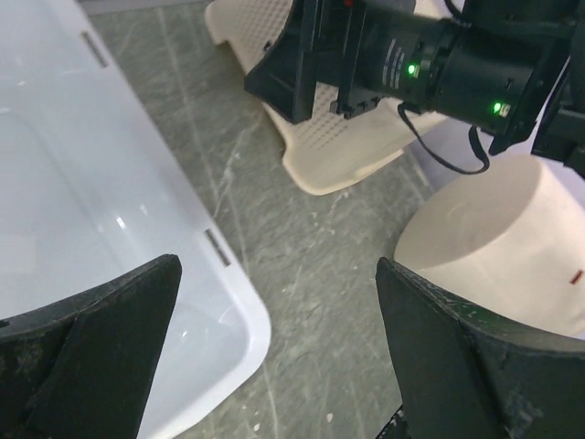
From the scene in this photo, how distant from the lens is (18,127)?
0.40 meters

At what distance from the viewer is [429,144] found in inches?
28.78

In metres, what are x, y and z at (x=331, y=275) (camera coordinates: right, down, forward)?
(0.061, 0.082, 0.547)

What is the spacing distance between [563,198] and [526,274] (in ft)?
0.37

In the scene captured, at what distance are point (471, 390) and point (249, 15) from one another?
53.6 cm

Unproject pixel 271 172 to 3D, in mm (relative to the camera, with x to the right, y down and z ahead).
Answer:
(-31, -75, 545)

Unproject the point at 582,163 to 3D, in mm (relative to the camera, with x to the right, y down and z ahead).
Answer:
(154, -31, 187)

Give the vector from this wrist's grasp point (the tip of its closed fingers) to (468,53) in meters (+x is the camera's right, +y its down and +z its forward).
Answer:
(0.103, -0.118, 0.059)

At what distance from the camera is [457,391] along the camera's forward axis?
3.34 inches

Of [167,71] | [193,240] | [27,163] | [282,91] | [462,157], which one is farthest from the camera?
[462,157]

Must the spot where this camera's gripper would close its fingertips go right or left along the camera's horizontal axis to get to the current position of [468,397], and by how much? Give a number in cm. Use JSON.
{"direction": "right", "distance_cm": 3.9}

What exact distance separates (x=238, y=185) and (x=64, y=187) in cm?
21.3

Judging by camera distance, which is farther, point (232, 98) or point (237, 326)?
point (232, 98)

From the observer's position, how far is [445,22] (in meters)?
0.22

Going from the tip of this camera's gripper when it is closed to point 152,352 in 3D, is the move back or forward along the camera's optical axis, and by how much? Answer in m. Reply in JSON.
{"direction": "back", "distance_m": 0.033}

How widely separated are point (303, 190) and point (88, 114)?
1.013 feet

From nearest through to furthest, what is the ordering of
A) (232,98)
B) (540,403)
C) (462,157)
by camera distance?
(540,403) < (232,98) < (462,157)

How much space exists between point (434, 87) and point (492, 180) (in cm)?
35.3

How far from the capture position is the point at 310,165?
0.53 meters

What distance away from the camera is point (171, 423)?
0.864 feet

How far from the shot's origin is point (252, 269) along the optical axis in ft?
1.60

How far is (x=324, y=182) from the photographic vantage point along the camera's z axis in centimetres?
55.0

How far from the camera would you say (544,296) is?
0.42m

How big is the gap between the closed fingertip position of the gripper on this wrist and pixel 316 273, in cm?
39.2

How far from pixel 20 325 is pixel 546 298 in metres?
0.50

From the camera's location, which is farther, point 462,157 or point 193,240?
point 462,157

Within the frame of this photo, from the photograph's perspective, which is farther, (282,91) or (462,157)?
(462,157)
